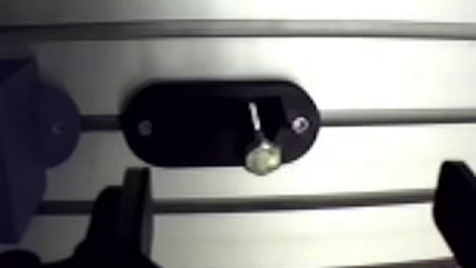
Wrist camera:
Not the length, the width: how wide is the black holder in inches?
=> 1.7 inches.
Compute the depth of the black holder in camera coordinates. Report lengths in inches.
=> 12.0 inches.
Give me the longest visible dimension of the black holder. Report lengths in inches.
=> 4.1 inches.
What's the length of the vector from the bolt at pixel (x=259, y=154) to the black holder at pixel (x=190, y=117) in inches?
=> 2.0 inches.
